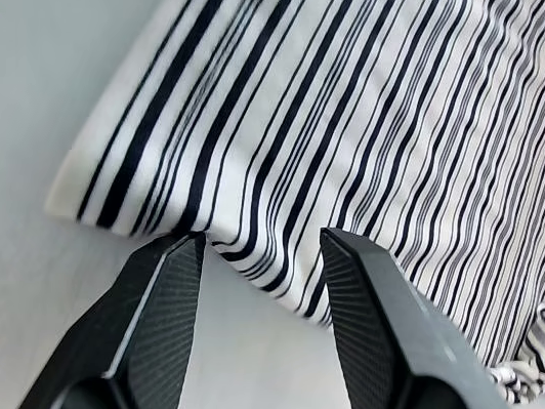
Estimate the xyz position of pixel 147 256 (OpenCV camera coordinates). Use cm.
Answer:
(-2.8, 1.2, 6.9)

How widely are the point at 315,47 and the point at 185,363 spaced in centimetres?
10.8

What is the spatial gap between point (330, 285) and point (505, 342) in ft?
0.658

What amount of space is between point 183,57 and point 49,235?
6.0 centimetres

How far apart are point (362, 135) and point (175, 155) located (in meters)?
0.080

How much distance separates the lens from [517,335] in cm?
21.3

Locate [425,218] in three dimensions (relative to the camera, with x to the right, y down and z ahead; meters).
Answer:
(0.077, 0.007, 0.158)

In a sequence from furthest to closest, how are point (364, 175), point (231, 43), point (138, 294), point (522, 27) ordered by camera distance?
point (522, 27), point (364, 175), point (231, 43), point (138, 294)

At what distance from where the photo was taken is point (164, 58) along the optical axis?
8.4cm

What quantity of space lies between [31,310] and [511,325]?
26.4 cm

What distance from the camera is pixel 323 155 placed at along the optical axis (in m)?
0.120

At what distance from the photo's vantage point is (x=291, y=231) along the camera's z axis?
11.4cm

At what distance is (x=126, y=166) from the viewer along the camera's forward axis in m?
0.076

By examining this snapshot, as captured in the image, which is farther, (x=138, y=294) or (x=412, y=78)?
(x=412, y=78)

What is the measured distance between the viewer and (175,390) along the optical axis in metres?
0.070

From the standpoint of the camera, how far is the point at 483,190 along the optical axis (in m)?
0.181

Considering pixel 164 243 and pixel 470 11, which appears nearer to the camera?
pixel 164 243

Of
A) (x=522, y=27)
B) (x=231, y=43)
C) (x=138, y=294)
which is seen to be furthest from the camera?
(x=522, y=27)

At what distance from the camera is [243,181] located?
0.323 ft

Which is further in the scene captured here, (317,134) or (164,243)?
(317,134)

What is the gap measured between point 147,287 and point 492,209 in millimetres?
201

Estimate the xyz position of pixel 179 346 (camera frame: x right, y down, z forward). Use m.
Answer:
(-0.022, 0.034, 0.072)

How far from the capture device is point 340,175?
0.125m
